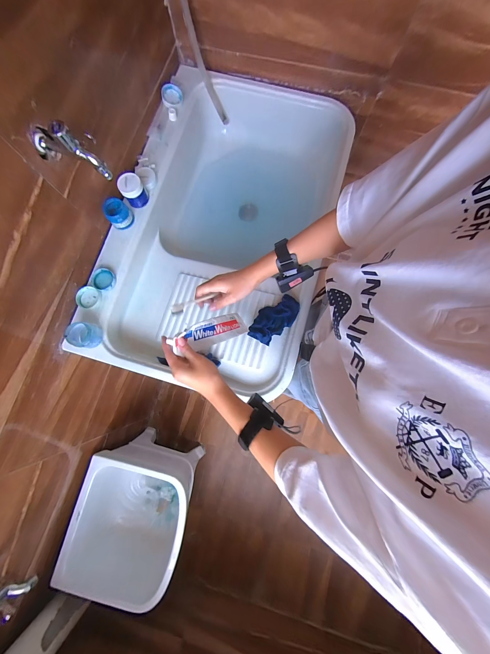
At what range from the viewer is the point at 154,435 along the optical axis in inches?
50.43

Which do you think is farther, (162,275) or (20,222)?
(162,275)

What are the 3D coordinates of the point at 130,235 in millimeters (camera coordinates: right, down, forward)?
(-312, -247, 661)

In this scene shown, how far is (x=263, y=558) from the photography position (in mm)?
1171

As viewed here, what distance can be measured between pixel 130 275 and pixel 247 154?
62.0cm

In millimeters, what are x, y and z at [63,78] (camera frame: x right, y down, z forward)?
(-330, -450, 442)

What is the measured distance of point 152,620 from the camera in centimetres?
96.7

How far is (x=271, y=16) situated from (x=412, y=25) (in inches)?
13.54

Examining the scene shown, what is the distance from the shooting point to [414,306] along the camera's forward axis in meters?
0.201

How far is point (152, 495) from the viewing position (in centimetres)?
99.2

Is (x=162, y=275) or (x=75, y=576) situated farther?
(x=75, y=576)

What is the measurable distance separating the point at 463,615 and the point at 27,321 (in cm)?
71.6

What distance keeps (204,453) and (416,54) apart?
64.65 inches

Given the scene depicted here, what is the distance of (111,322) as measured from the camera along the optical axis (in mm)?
667

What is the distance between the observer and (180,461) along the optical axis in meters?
1.065

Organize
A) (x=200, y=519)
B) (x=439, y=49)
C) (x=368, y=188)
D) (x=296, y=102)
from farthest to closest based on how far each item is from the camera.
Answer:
(x=200, y=519), (x=296, y=102), (x=439, y=49), (x=368, y=188)

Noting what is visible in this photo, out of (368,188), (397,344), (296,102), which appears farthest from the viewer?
(296,102)

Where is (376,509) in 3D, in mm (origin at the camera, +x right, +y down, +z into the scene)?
(110, 153, 204)

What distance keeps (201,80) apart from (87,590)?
5.402 ft

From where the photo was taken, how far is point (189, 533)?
49.67 inches

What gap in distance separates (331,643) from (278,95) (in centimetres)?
214.0

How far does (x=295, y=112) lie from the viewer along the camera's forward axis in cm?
77.5

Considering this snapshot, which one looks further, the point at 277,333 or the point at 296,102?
the point at 296,102
